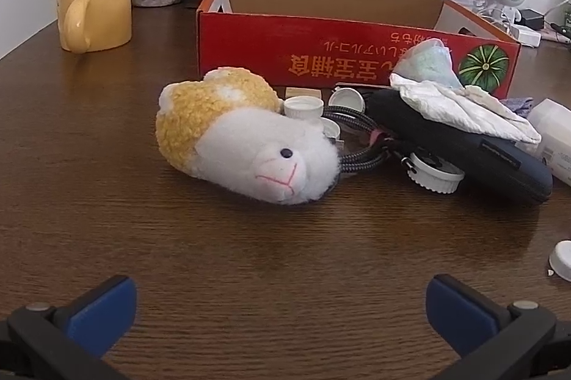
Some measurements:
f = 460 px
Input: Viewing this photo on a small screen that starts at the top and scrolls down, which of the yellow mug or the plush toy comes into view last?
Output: The plush toy.
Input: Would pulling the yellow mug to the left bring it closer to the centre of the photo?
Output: No.
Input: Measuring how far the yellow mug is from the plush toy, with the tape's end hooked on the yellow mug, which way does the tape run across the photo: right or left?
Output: Right.
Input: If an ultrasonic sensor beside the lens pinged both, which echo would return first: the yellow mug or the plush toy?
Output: The plush toy.
